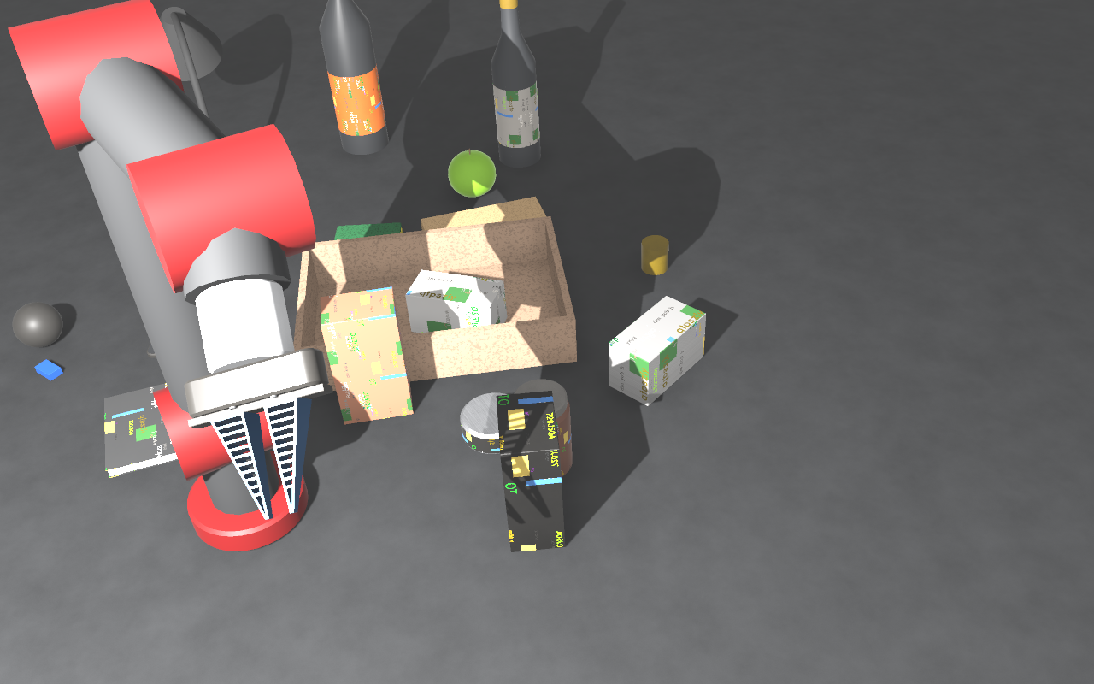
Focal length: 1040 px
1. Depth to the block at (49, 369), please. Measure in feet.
4.8
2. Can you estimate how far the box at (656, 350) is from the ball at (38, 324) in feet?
2.9
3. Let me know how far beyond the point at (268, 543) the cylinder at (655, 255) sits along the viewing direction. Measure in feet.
1.2
